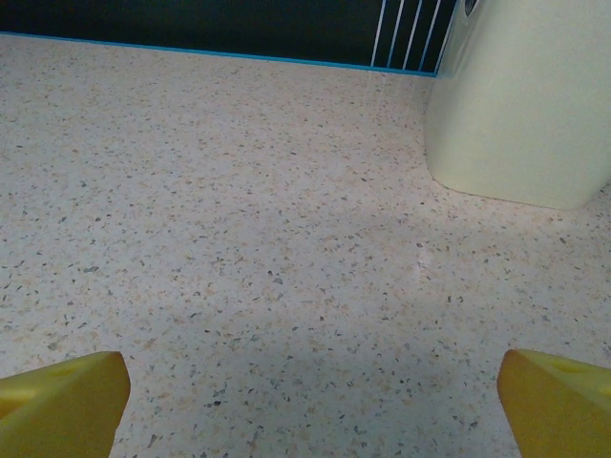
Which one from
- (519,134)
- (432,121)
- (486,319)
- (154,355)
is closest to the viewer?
(154,355)

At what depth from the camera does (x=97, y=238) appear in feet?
0.71

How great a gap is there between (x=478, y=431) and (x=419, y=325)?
0.172 ft

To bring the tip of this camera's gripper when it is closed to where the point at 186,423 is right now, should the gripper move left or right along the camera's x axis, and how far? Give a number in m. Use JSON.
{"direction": "left", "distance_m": 0.051}

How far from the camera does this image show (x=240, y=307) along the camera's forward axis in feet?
0.63

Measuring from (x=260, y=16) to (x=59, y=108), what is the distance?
222mm

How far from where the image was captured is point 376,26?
1.308 ft

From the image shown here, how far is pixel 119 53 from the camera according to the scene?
37.9 centimetres

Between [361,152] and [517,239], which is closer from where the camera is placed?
[517,239]

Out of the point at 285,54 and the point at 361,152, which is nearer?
the point at 361,152

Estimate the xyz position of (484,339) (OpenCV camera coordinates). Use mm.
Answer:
(91, 54, 189)

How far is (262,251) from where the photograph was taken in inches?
8.58

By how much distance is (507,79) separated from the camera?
0.20m

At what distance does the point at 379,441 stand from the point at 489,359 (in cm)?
7.0

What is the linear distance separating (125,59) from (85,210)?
0.720 feet

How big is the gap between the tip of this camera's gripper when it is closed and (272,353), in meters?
0.09

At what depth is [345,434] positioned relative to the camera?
0.15m

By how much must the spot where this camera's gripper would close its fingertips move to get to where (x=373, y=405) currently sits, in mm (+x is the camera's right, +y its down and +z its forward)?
(28, 41, 71)

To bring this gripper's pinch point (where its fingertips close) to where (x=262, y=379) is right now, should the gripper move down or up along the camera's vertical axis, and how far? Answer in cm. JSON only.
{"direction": "down", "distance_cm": 3.1}

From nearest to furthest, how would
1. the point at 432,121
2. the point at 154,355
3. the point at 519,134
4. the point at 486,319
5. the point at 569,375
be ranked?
the point at 569,375
the point at 154,355
the point at 486,319
the point at 519,134
the point at 432,121

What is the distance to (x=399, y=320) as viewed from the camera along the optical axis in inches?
7.63

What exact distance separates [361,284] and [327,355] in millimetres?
46

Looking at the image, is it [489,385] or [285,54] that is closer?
[489,385]

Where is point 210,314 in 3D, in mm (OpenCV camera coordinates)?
(-49, 41, 188)

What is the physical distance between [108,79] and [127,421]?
1.018 feet

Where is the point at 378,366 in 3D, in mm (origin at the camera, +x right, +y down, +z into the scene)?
(34, 63, 176)

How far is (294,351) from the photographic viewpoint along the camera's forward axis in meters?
0.18
